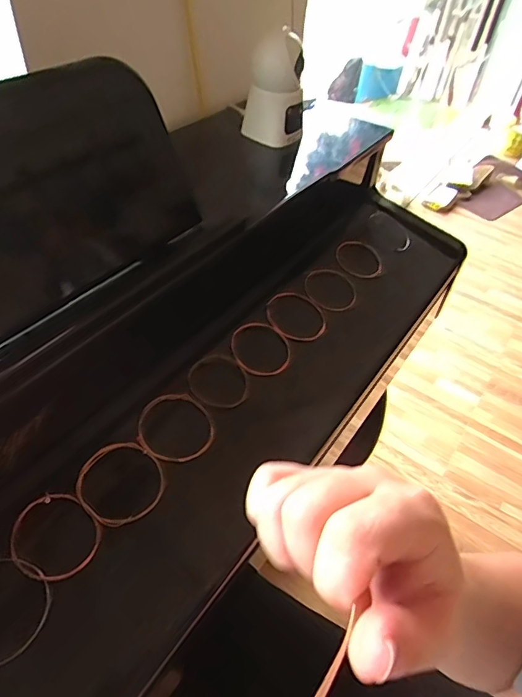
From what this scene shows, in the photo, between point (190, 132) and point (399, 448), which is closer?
point (190, 132)

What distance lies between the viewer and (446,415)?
4.761 feet

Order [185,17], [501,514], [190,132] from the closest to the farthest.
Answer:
[185,17] < [190,132] < [501,514]

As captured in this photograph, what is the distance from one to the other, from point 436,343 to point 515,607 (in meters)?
1.339

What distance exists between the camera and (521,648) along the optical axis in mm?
324

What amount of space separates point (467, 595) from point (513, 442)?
4.074 ft

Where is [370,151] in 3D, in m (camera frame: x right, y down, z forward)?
(0.172, -0.310, 0.764)

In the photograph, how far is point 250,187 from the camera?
0.732 m

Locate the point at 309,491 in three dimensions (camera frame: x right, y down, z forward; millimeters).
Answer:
(19, 55, 185)

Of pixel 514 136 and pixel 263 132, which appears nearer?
pixel 263 132

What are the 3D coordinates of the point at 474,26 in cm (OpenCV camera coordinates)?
(72.9, -109.8, 165.1)

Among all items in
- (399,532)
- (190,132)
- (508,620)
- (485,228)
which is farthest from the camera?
(485,228)

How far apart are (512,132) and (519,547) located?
167.1 centimetres

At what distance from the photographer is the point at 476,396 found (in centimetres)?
149.6

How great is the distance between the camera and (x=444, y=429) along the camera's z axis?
56.03 inches

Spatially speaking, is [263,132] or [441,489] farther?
[441,489]

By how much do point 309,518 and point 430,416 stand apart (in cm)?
137.0

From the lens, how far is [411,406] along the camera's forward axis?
1461mm

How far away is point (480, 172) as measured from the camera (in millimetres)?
2000

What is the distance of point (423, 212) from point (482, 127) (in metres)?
0.710

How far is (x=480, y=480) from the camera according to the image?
4.326 ft

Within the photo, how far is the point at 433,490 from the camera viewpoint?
4.274ft

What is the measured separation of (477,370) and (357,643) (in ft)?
5.088
